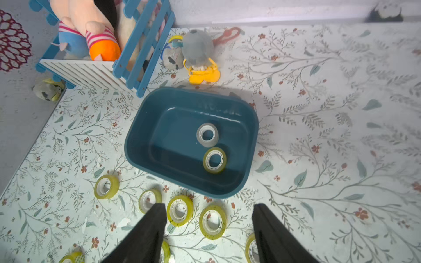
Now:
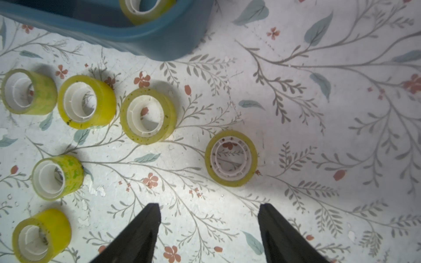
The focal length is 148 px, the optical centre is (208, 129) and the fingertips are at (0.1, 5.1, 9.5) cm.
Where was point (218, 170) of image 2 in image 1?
[253, 260]
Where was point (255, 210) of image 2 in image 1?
out of view
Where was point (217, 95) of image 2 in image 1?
[249, 210]
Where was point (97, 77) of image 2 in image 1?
[184, 193]
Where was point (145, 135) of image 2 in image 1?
[211, 233]
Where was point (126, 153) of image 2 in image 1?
[197, 242]
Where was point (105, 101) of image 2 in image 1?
[189, 209]
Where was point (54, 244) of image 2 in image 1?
out of view
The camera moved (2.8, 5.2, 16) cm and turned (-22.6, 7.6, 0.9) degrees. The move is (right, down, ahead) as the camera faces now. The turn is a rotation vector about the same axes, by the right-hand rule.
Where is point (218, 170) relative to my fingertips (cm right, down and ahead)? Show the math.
Match in image 1: (253, 260)
Lens distortion: small
Corrected for the turn = (253, 260) rotated by (22.6, -7.6, -0.9) degrees = (226, 177)
Parallax in x = 226 - 218 = 8 px, too small to triangulate
Depth by eye ~ 13.4 cm
Right of the camera ~ 0.9 cm
Down from the camera ~ 3.5 cm
From the fingertips = (right, down, depth) - fingertips = (0.9, 3.5, 13.4) - (0.1, 5.1, 9.5) = (0.8, -1.6, 3.9) cm
Would the fingertips close on that exact spot? no
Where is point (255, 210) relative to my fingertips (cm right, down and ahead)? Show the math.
Match in image 1: out of view, so can't triangulate
Depth by eye ~ 14.2 cm
Right of the camera ~ 4.6 cm
Down from the camera ~ 7.3 cm
From the fingertips = (right, down, depth) - fingertips = (4.6, 7.3, 14.2) - (0.1, 5.1, 9.5) = (4.5, 2.2, 4.7) cm
Would the fingertips close on that exact spot? no
